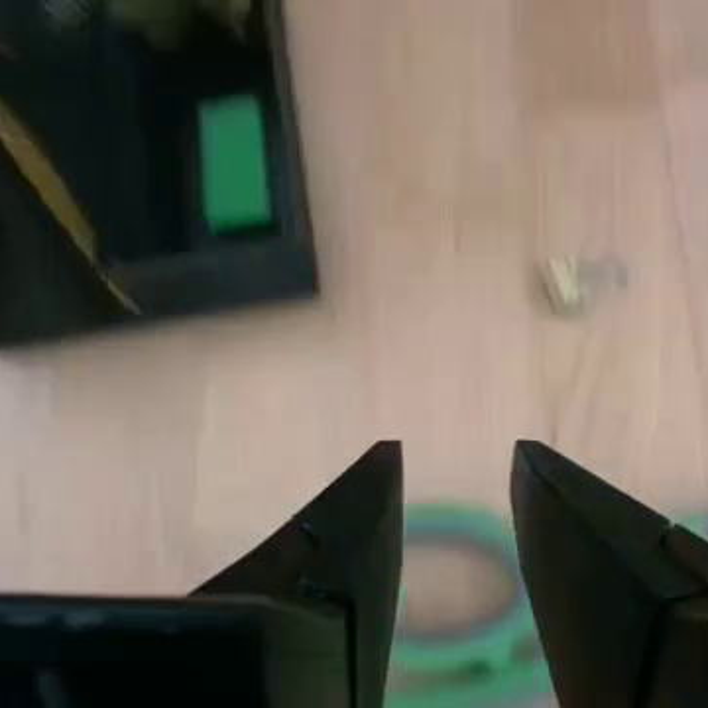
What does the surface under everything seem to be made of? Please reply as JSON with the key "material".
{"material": "wood"}

how should the end effector move to reach the green block near (231,162), relative to itself
I'd say 5.7 centimeters left, 4.6 centimeters up and 11.1 centimeters forward.

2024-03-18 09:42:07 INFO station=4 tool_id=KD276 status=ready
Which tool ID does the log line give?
KD276

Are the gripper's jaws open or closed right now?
Open

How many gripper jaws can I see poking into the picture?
There are two gripper jaws in view.

